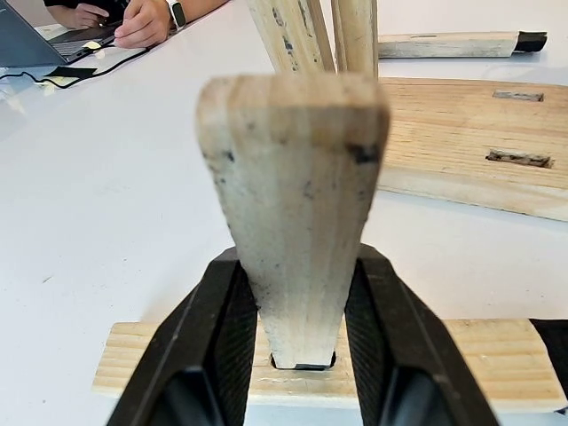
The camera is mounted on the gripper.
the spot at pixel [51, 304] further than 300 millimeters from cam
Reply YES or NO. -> NO
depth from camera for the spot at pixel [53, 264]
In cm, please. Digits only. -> 18.1
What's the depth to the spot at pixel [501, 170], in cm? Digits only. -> 16.4
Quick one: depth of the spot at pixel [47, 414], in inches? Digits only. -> 4.8
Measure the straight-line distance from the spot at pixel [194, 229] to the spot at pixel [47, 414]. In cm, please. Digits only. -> 11.8
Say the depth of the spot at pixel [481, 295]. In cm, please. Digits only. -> 13.2
